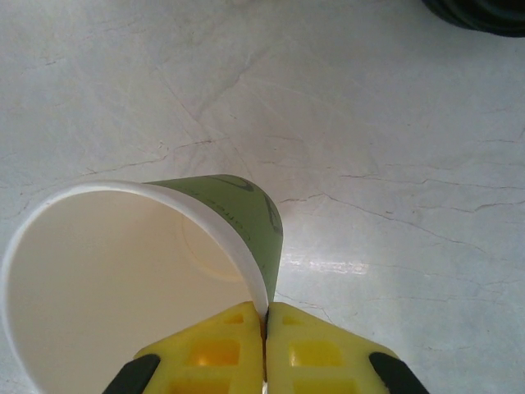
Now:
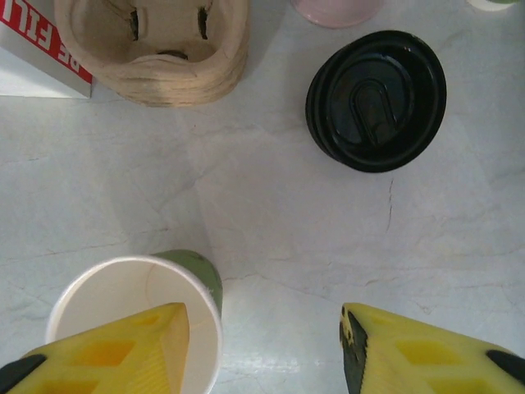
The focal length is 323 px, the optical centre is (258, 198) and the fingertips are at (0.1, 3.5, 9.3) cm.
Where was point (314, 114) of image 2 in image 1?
out of view
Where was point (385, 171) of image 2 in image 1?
out of view
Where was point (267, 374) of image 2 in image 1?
[336, 306]
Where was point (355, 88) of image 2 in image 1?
out of view
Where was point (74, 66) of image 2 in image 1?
out of view
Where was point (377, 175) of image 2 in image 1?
[518, 42]
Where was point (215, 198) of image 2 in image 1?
[267, 97]
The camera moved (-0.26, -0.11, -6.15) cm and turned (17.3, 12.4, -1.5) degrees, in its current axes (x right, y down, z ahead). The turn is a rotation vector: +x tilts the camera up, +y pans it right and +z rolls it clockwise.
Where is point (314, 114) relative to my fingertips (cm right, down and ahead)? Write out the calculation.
Match in image 1: out of view, so can't triangulate
Depth: about 21.7 cm
Right of the camera = (x - centre x) * depth / focal length = (314 - 258) * 21.7 / 323 = 3.8 cm
Down from the camera = (y - centre y) * depth / focal length = (114 - 198) * 21.7 / 323 = -5.6 cm
Offset = (right, down, depth) - fingertips = (3.8, -5.6, 21.7) - (0.1, 3.5, 9.3) = (3.7, -9.1, 12.4) cm
Would closing now pinch that exact spot? no
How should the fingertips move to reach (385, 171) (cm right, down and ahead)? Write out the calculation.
Match in image 1: out of view, so can't triangulate
Depth: about 22.5 cm
Right of the camera = (x - centre x) * depth / focal length = (385 - 258) * 22.5 / 323 = 8.8 cm
Down from the camera = (y - centre y) * depth / focal length = (171 - 198) * 22.5 / 323 = -1.9 cm
Offset = (right, down, depth) - fingertips = (8.8, -1.9, 22.5) - (0.1, 3.5, 9.3) = (8.7, -5.4, 13.2) cm
Would closing now pinch that exact spot? no
